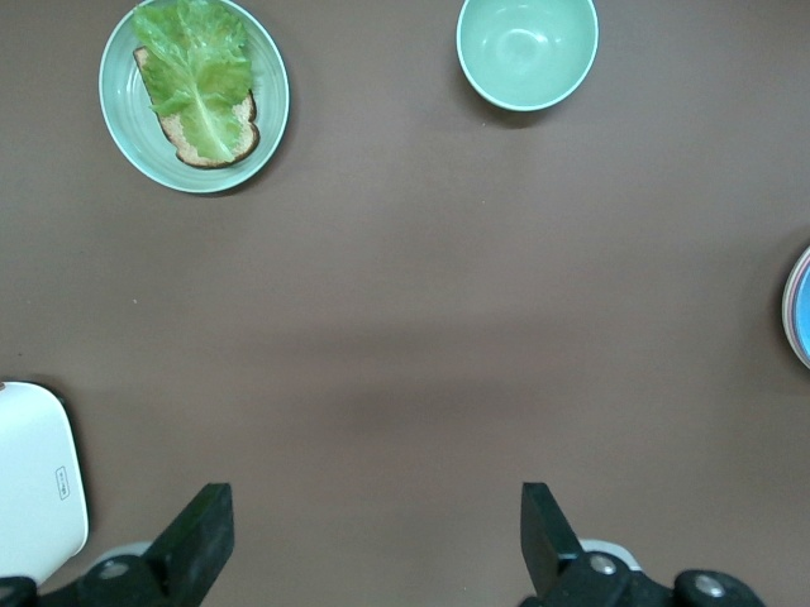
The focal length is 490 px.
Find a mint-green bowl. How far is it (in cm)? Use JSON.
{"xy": [527, 51], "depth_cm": 50.2}
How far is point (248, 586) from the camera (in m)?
0.632
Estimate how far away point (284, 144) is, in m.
0.534
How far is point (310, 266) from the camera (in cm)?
55.5
